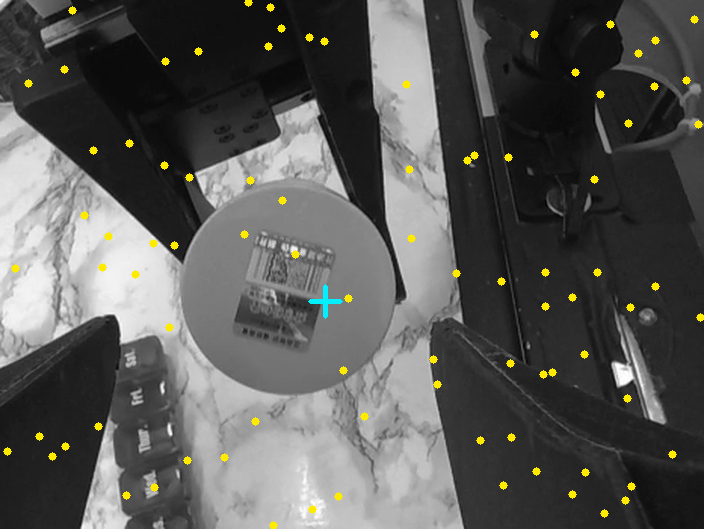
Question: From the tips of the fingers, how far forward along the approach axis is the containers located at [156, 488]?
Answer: That'd be 3.9 cm.

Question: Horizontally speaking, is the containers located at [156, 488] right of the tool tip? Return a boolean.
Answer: false

